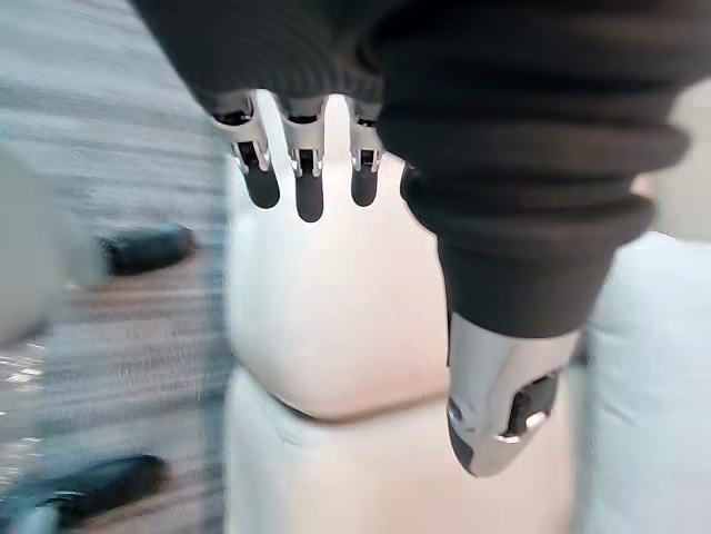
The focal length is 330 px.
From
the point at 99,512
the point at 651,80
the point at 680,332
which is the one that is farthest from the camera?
the point at 99,512

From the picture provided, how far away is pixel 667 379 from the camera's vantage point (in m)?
0.324

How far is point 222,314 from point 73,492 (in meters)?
0.293

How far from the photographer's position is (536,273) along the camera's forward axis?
0.056 meters

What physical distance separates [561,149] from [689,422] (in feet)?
1.328

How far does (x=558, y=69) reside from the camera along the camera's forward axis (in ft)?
0.148

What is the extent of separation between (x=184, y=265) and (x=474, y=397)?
0.560 metres

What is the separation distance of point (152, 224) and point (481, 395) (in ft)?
1.904

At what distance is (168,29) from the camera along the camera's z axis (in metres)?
0.060

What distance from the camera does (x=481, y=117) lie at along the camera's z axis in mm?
50

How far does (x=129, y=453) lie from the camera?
18.99 inches

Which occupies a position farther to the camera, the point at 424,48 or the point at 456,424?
the point at 456,424

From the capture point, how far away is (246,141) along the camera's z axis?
12.1 cm

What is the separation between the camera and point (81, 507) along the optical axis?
1.445 feet

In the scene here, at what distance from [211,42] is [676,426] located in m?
0.450

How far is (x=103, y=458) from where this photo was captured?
1.533 feet

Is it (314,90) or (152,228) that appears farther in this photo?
(152,228)

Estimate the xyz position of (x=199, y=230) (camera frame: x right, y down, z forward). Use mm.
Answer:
(-269, -71, 553)

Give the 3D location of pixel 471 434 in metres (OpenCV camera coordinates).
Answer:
(0.025, 0.037, 0.078)

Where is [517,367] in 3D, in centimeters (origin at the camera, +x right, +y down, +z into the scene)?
(3.0, 1.8, 6.5)

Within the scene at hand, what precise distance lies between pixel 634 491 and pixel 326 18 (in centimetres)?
48.1

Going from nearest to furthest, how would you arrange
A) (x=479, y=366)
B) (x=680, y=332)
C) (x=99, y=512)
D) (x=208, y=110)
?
1. (x=479, y=366)
2. (x=208, y=110)
3. (x=680, y=332)
4. (x=99, y=512)

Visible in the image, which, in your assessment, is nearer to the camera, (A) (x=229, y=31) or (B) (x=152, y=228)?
(A) (x=229, y=31)
